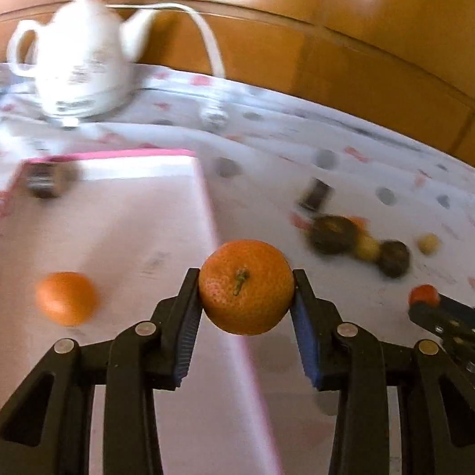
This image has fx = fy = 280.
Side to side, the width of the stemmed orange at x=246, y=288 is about 3.7 centimeters.
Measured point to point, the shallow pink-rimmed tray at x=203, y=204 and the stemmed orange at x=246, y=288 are 15.5 centimeters apart.
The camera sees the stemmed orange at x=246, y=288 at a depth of 9.6 centimeters.
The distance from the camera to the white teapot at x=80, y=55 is 26.8 centimeters.
